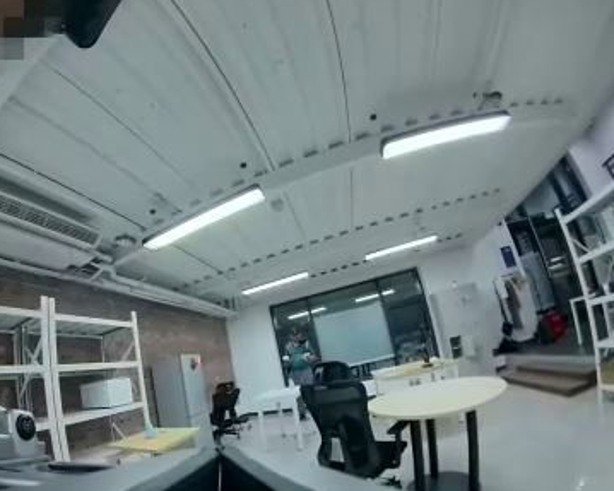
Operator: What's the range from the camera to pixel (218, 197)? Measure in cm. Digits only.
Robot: 260.4
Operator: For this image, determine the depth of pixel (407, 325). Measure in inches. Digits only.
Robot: 225.6
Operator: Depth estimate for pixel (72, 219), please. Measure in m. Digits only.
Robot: 1.678
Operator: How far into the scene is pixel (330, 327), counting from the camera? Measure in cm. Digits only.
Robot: 582.1
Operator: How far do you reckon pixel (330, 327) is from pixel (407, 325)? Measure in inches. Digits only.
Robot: 67.7
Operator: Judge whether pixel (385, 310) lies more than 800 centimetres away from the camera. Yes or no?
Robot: no
